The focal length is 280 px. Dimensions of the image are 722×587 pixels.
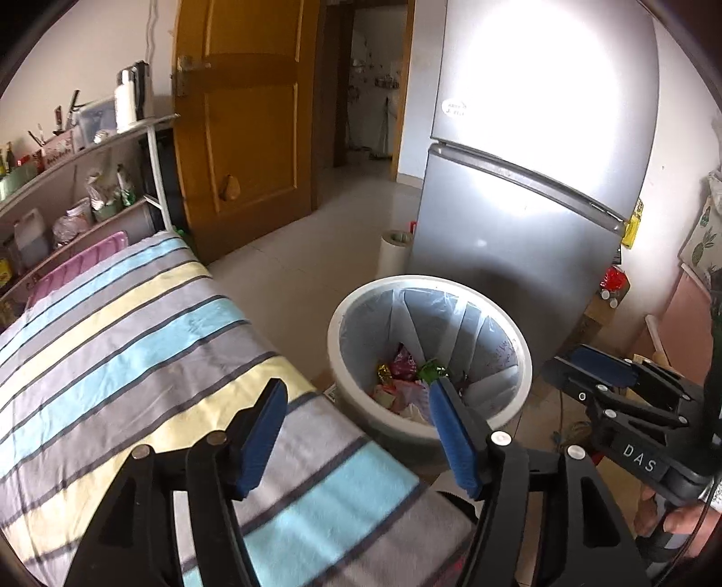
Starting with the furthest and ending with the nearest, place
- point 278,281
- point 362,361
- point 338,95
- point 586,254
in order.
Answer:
1. point 338,95
2. point 278,281
3. point 586,254
4. point 362,361

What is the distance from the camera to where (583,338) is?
78.1 centimetres

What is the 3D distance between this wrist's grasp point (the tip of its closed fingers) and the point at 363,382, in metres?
0.266

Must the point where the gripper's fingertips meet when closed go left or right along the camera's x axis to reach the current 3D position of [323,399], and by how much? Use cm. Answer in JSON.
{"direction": "left", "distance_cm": 2.5}

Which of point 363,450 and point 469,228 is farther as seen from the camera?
point 469,228

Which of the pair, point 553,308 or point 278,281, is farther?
point 278,281

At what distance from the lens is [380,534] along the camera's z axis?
0.123 metres

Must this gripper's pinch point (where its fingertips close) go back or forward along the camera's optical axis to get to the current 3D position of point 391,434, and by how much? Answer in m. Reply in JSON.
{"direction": "forward", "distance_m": 0.097}

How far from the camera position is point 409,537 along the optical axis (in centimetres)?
12.2

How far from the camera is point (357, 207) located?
1789 millimetres

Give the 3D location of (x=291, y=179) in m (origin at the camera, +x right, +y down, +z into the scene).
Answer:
(-0.358, -0.717, 1.367)

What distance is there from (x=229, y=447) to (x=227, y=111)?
129.2 centimetres

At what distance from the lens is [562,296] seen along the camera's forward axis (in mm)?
504

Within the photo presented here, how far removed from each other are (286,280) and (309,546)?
1.097 metres

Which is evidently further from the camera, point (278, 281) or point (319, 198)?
point (319, 198)

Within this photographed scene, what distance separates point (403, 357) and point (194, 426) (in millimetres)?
329

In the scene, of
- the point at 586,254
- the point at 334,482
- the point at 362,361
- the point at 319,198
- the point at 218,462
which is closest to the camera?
the point at 218,462

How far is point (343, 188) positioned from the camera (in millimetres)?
2103

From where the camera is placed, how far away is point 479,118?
0.430 meters

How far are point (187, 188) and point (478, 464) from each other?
1.261 metres

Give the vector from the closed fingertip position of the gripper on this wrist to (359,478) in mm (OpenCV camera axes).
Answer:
(2, 71, 21)

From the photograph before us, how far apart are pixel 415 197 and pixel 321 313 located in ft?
5.007

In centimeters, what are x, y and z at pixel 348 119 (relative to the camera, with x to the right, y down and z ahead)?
(-9.4, -202.8, 245.6)

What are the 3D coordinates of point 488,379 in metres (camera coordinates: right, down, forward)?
(0.179, 0.094, 0.342)

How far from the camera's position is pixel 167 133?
0.773 m

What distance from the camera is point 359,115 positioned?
2.647 meters

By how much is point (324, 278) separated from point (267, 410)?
3.614 feet
